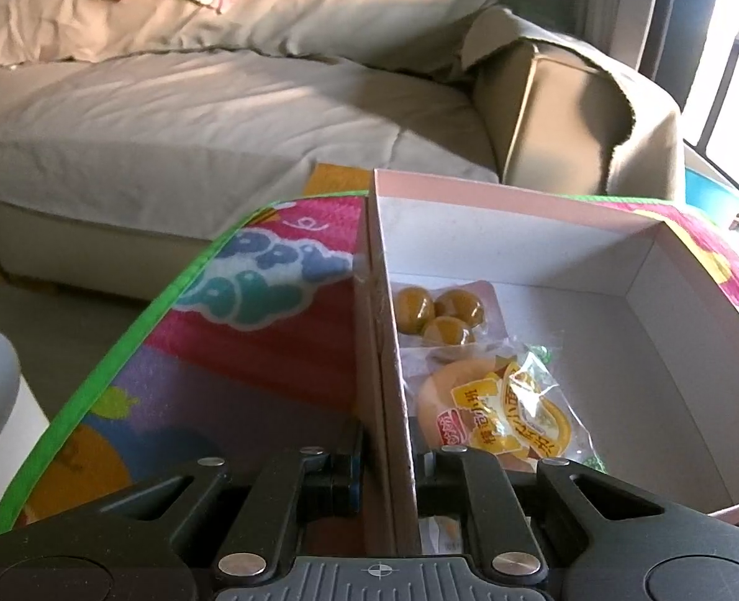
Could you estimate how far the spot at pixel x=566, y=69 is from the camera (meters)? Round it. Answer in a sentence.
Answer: The depth is 0.54 meters.
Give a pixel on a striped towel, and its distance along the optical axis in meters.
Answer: I can't find the striped towel in this picture.
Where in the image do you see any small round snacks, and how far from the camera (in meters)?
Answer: x=443, y=311, 0.23 meters
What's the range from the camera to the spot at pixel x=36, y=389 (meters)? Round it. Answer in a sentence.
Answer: It's about 0.69 meters away.
